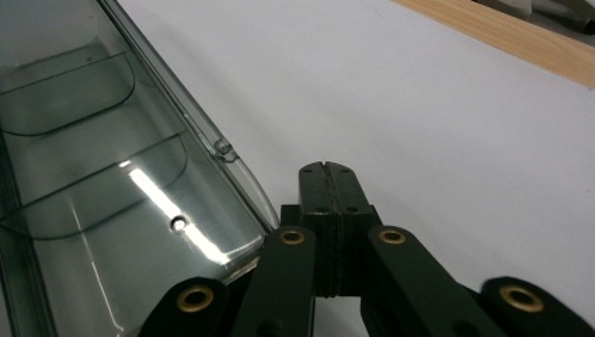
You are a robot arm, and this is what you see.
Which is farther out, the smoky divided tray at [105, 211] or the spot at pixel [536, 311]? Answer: smoky divided tray at [105, 211]
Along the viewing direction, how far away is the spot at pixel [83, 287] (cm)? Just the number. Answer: 9.1
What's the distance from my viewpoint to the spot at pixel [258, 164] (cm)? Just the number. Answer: 12.7
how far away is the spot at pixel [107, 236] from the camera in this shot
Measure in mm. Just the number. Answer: 101
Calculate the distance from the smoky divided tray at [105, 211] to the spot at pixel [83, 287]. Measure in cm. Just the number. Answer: 2.7
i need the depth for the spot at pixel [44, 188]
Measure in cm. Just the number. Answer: 11.5
